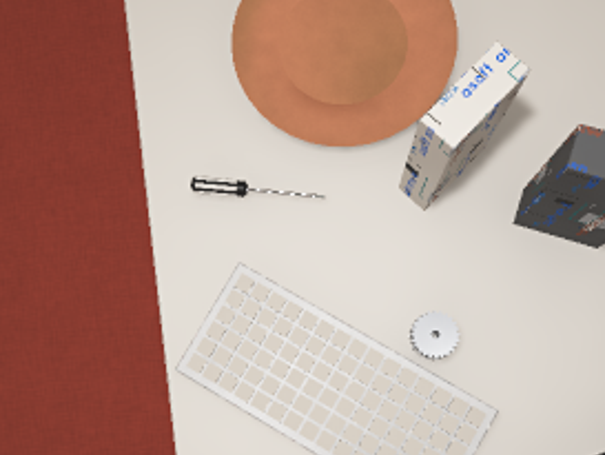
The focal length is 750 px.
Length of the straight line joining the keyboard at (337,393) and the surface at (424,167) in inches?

Roughly 9.2 inches.

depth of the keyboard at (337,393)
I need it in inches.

Roughly 28.9 inches.

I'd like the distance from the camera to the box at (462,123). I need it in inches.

Roughly 24.6 inches.

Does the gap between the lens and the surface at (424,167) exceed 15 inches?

Yes.

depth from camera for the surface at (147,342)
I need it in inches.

Roughly 57.4 inches.

